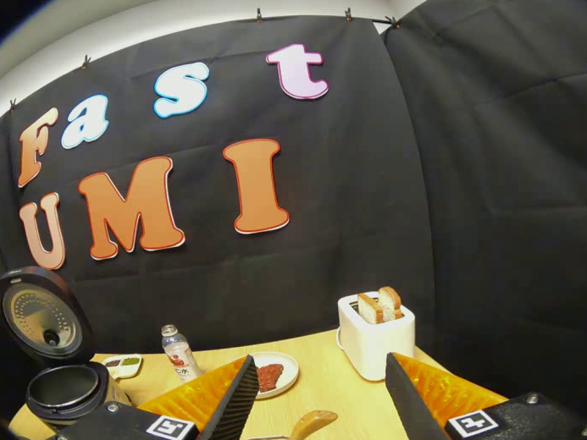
Does the camera see the plate seen at (291, 370) from a shorter distance than the toaster seen at (374, 334)?
1) Yes
2) No

2) No

Is the gap between the camera and pixel (121, 137) smaller than 150 cm?
1) No
2) Yes

2) Yes

Distance of pixel (342, 356) from the lens?
1) 58.6 cm
2) 31.8 cm
3) 199.8 cm
4) 108.2 cm

1) 58.6 cm

Distance from the plate seen at (291, 370) to the toaster seen at (374, 334)?
1) 13.0 cm
2) 6.7 cm
3) 25.3 cm

3) 25.3 cm

What's the depth of pixel (342, 178) in this frame?
1) 81.3 cm
2) 687.2 cm
3) 337.3 cm
4) 165.6 cm

1) 81.3 cm

Q: distance between pixel (457, 331) and pixel (469, 361)?
1) 13.9 cm
2) 26.4 cm

1) 13.9 cm

